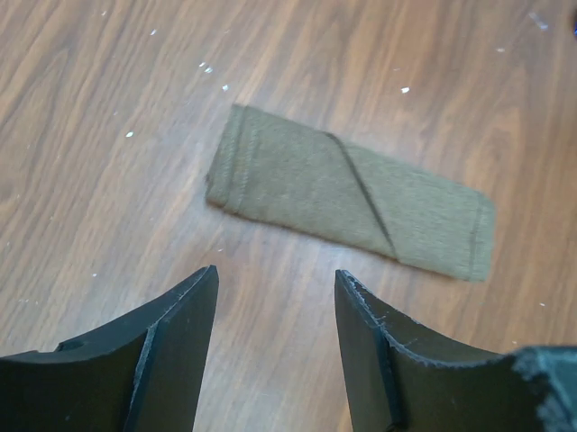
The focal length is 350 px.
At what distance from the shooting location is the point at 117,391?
0.206 ft

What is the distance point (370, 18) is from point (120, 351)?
1.154 ft

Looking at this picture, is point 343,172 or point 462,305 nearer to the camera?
point 343,172

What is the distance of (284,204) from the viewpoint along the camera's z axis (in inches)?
10.59

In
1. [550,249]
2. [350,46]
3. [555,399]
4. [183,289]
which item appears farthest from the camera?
[550,249]

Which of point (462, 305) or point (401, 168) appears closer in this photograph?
point (401, 168)

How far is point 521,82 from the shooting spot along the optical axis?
0.36 metres

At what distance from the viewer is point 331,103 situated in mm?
311

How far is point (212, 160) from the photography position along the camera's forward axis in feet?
0.94

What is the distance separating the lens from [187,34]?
0.29 meters

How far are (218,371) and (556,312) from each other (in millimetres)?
333

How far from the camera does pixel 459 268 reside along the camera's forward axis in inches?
11.70

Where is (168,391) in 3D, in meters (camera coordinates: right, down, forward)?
(-0.032, 0.045, 0.089)

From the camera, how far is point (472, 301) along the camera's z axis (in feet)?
1.08

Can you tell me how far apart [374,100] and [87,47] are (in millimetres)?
242

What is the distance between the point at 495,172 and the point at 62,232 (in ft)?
1.26

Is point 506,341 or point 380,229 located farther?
point 506,341

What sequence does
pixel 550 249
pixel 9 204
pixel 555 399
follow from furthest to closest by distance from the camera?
pixel 550 249 → pixel 9 204 → pixel 555 399

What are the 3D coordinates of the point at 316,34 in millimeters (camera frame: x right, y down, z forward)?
(20, -165, 313)

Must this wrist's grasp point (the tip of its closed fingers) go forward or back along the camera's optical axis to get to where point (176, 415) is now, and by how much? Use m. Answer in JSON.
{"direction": "back", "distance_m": 0.052}

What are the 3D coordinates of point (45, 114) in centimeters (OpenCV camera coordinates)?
(-18.7, -7.8, 26.1)

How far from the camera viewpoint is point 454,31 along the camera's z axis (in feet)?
1.13

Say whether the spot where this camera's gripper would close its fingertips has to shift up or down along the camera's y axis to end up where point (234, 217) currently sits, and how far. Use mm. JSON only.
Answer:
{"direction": "up", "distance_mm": 26}

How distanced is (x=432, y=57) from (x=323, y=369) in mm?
307

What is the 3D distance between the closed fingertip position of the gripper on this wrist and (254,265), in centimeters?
14.2

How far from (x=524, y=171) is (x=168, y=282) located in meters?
0.35

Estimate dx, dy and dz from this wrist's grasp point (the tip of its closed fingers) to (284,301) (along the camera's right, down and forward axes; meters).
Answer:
(0.000, 0.044, 0.143)
